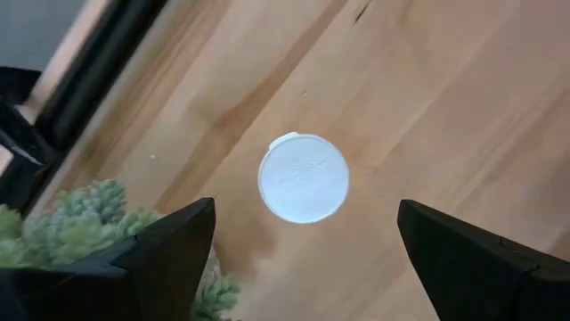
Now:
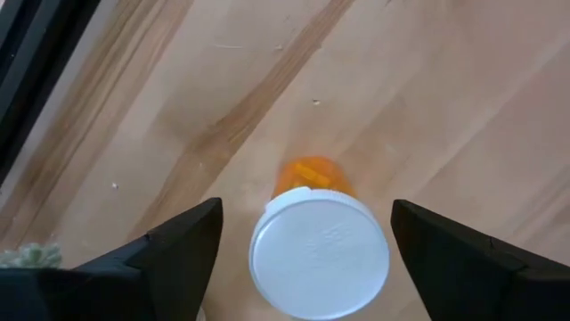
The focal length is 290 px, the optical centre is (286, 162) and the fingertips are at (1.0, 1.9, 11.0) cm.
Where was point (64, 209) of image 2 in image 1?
[113, 175]
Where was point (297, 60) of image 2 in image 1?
[294, 60]
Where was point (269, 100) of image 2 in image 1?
[272, 90]
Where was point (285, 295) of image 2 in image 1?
[280, 204]
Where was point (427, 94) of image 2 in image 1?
[384, 87]
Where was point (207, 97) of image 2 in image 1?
[227, 89]
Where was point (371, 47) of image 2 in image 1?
[345, 53]
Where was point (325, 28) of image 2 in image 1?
[313, 38]
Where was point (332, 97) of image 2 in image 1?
[316, 89]
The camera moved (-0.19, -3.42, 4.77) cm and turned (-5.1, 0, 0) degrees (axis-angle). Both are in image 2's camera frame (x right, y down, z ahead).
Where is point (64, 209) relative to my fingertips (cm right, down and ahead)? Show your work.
Same point in image 1: (113, 175)
Lens distortion: small
With the camera's turn undone = (113, 175) rotated by (5.1, 0, 0) degrees = (113, 149)
Parallax in y = 149 - 209 = -60 px
Pixels from centre = 149 - 162 = -13 px
Depth = (focal length * move down - pixels from centre * move ahead) / parallax = (290 * (-3.42) - (-13) * 4.77) / (-60) = (-991.8 - (-62.01)) / (-60) = -929.79 / (-60) = 15.5 cm
Right of the camera ≈ -12.1 cm
Down from the camera ≈ 2.6 cm
Offset = (right, down, depth) - fingertips = (-12.1, 2.6, 15.5) - (1.0, 1.9, 11.0) = (-13.1, 0.7, 4.5) cm
If I closed now, would that point be between the fingertips? no
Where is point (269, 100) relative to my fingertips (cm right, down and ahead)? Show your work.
Same point in image 1: (272, 90)
Lens distortion: small
With the camera's turn undone = (272, 90) rotated by (5.1, 0, 0) degrees = (272, 62)
Parallax in y = 62 - 100 = -38 px
Pixels from centre = 62 - 162 = -100 px
Depth = (focal length * move down - pixels from centre * move ahead) / parallax = (290 * (-3.42) - (-100) * 4.77) / (-38) = (-991.8 - (-477)) / (-38) = -514.8 / (-38) = 13.5 cm
Right of the camera = (x - centre x) * depth / focal length = (269 - 286) * 13.5 / 290 = -0.8 cm
Down from the camera = (y - centre y) * depth / focal length = (100 - 162) * 13.5 / 290 = -2.9 cm
Offset = (right, down, depth) - fingertips = (-0.8, -2.9, 13.5) - (1.0, 1.9, 11.0) = (-1.8, -4.8, 2.5) cm
If I closed now, would that point be between the fingertips? no
